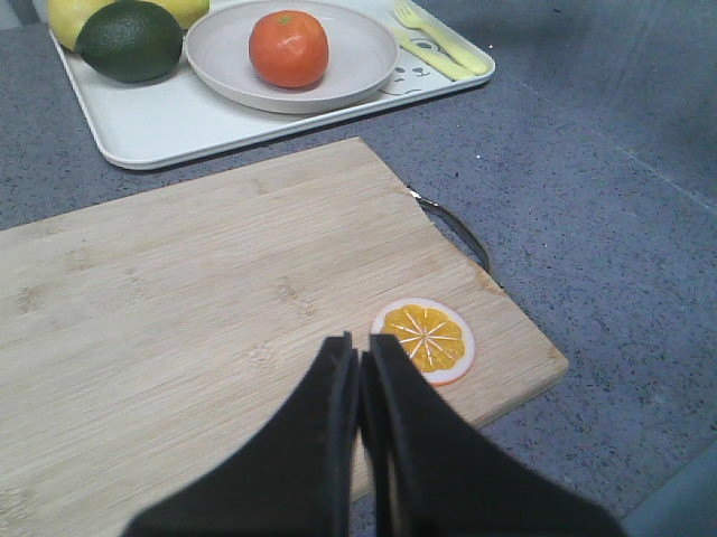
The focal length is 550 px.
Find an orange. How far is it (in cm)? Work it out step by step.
Pixel: (434, 335)
Edge pixels: (391, 302), (468, 369)
Size in pixels = √((468 − 391)² + (369 − 302)²) = 102 px
True size ≈ 5.8 cm
Depth = focal length × true size ÷ size in pixels = 550 × 5.8 ÷ 102 = 31.3 cm
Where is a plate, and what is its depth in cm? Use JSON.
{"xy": [362, 45], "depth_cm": 57.4}
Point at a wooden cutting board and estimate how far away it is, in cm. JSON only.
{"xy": [168, 312], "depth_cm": 31.2}
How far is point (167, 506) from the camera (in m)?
0.061
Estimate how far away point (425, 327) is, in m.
0.313
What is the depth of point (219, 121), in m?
0.467
